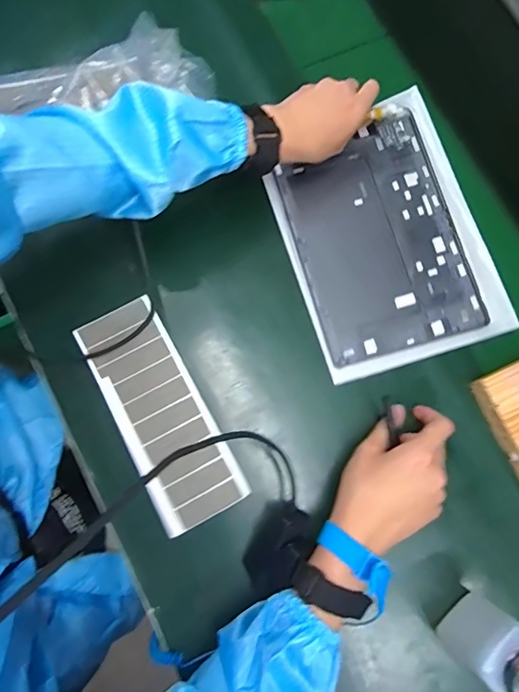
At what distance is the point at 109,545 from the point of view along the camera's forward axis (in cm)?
56.8

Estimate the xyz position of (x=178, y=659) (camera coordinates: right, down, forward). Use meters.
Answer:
(-0.070, 0.272, 0.414)

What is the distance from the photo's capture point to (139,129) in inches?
14.76

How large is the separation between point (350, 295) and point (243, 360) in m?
0.13

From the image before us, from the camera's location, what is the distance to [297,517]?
0.41 m

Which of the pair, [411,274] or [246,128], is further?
[411,274]

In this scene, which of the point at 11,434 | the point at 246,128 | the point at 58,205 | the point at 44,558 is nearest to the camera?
the point at 58,205

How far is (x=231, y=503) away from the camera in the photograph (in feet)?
1.46

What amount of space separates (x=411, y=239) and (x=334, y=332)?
0.13 metres

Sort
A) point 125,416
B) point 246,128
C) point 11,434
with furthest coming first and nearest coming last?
point 11,434 → point 125,416 → point 246,128

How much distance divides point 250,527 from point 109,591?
0.21 metres

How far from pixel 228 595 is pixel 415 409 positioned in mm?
246

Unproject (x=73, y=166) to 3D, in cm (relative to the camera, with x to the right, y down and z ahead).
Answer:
(-13.7, -13.2, 35.1)

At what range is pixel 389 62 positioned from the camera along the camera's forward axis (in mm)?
573

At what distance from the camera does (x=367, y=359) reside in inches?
18.81

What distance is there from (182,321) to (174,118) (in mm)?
187

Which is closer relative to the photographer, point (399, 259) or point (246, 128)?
point (246, 128)

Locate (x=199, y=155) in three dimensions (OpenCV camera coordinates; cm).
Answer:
(-4.9, -15.4, 38.7)

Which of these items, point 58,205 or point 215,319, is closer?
point 58,205

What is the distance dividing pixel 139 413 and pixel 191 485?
8.5 cm

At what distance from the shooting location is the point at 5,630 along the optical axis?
310mm

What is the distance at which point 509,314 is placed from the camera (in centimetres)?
49.4

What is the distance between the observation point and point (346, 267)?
0.49 meters
